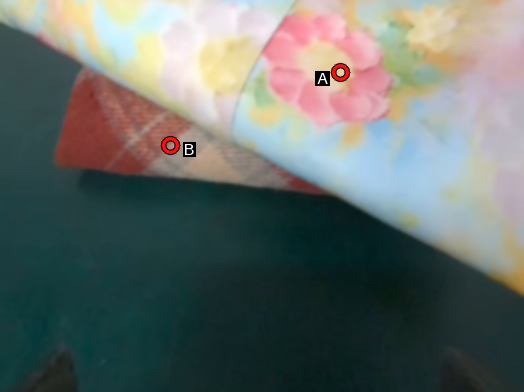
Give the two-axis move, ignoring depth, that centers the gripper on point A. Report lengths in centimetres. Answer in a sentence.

The offset is 3.3cm right and 5.7cm up.

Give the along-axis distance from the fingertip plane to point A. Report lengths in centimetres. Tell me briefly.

About 6.5cm, forward only.

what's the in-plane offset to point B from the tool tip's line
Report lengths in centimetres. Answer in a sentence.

Slide 3.4cm left and 2.1cm up.

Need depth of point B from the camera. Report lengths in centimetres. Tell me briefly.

16.2cm, roughly.

